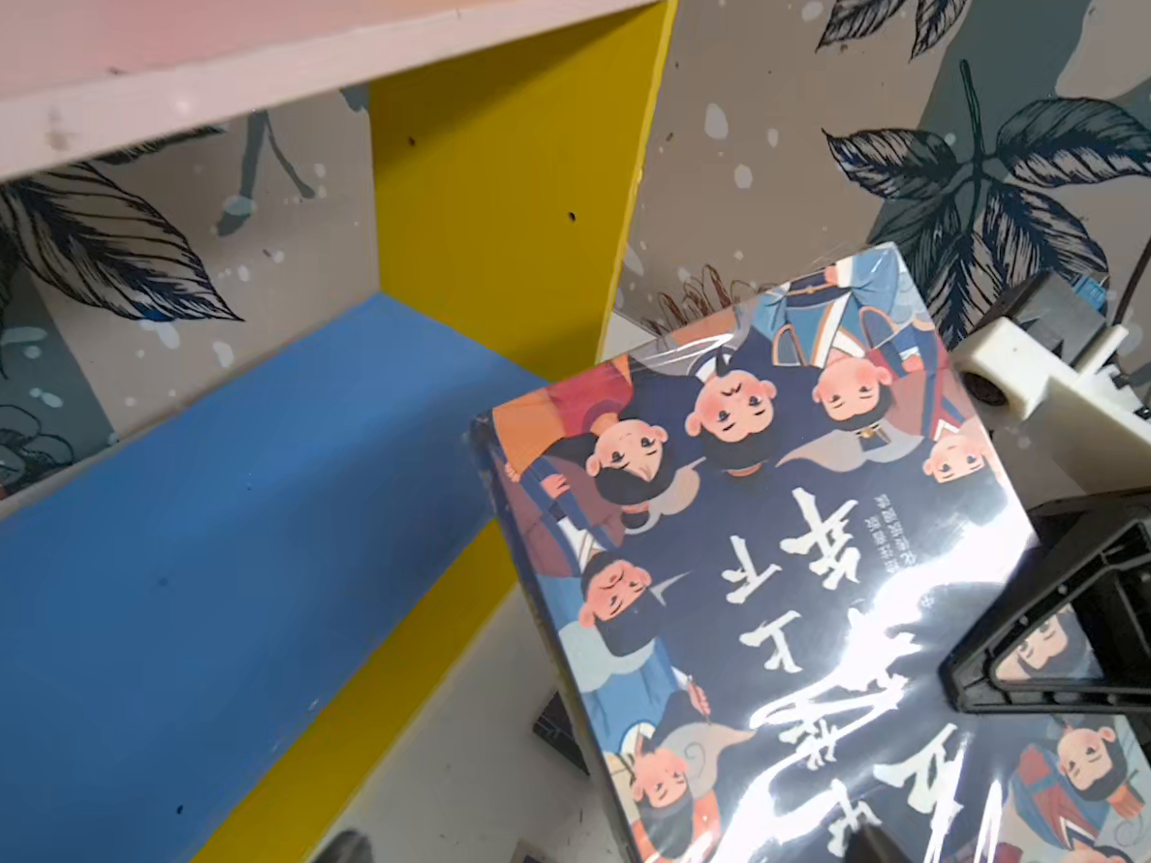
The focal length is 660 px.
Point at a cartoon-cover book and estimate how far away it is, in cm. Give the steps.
Pixel: (767, 523)
Edges: (597, 778), (999, 590)
Span in the image = sqrt((999 - 597)^2 + (778 - 590)^2) = 444 px
Real span ≈ 15.1 cm
Distance from the camera = focal length * real span / span in the image = 660 * 15.1 / 444 = 22.4 cm
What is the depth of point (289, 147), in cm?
60.6
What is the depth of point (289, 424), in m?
0.433
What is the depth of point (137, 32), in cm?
14.3
